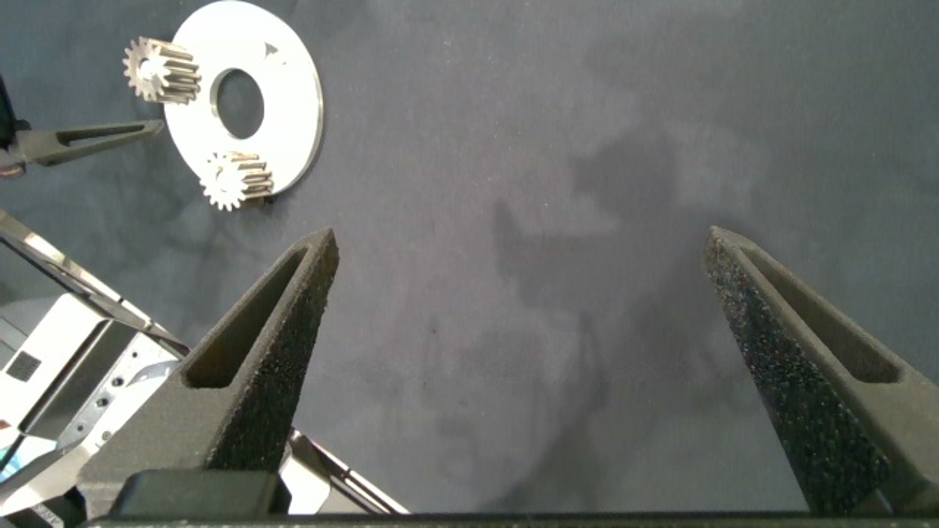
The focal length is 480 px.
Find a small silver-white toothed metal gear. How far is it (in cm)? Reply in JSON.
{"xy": [162, 72], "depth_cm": 32.8}
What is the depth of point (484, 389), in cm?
35.4
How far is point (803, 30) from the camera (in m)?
0.249
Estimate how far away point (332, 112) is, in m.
0.338
